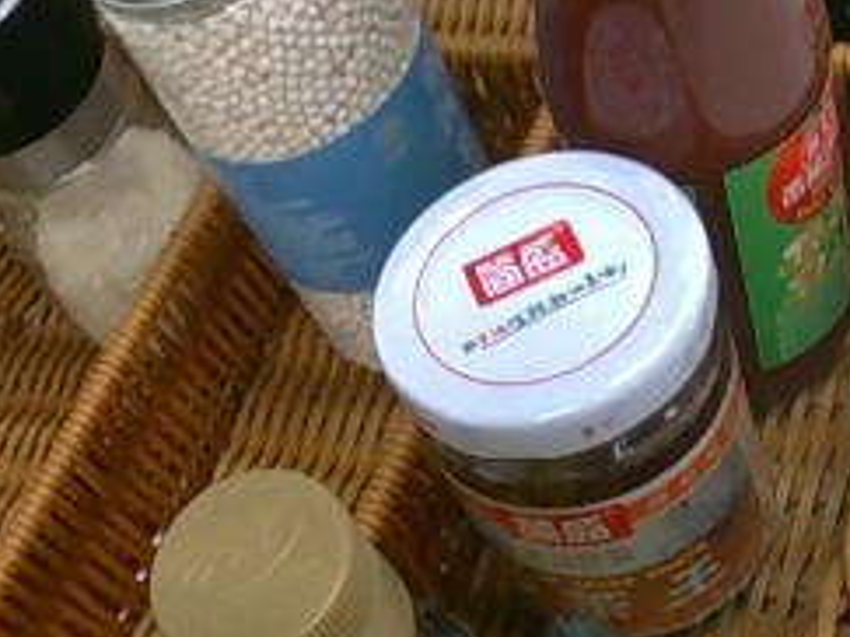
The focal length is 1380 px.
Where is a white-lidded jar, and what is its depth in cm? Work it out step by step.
Position in the image: (547, 313)
Edges: (427, 436), (737, 363)
Apparent size = sqrt((737 - 427)^2 + (436 - 363)^2) = 318 px
Actual size: about 5.7 cm
Distance = focal length * actual size / apparent size = 1380 * 5.7 / 318 = 24.7 cm
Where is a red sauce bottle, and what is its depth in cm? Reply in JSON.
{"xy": [680, 5], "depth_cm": 23.1}
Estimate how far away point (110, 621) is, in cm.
35.9
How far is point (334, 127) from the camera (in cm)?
29.1
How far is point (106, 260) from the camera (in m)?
0.371
